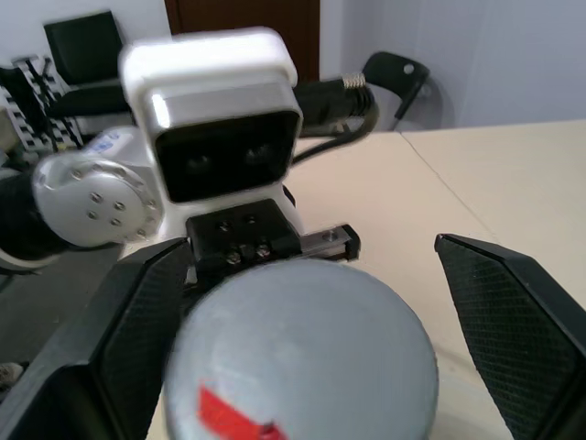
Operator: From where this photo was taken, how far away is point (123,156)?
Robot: Approx. 19.9 centimeters.
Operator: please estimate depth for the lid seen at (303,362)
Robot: Approx. 6.5 centimeters.
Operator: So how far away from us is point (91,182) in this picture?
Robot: Approx. 19.5 centimeters.
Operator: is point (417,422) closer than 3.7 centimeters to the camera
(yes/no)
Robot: No.
